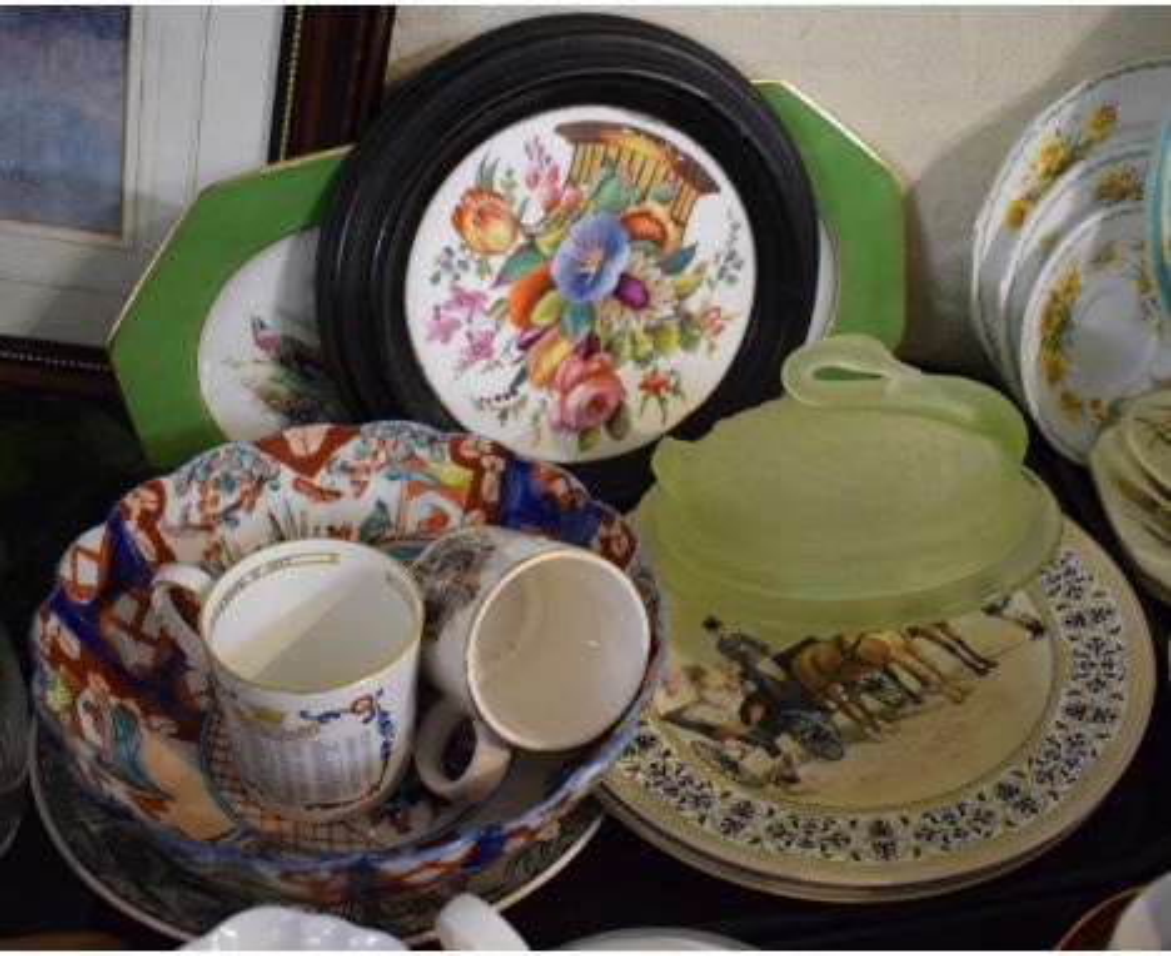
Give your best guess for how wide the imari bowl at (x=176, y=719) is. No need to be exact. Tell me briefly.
The width of the imari bowl at (x=176, y=719) is 0.25 m.
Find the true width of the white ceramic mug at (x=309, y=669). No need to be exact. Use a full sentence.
A grasp on the white ceramic mug at (x=309, y=669) requires a jaw opening of about 0.08 m.
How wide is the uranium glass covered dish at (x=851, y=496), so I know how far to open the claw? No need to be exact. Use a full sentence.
The uranium glass covered dish at (x=851, y=496) is roughly 0.17 m across.
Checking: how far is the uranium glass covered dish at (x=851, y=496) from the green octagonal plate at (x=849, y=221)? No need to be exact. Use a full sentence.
A string stretched from the uranium glass covered dish at (x=851, y=496) to the green octagonal plate at (x=849, y=221) would measure 0.16 m.
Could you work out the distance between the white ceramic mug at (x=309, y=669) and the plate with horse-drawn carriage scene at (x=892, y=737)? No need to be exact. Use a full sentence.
Taking depth into account, the white ceramic mug at (x=309, y=669) and the plate with horse-drawn carriage scene at (x=892, y=737) are 0.24 m apart.
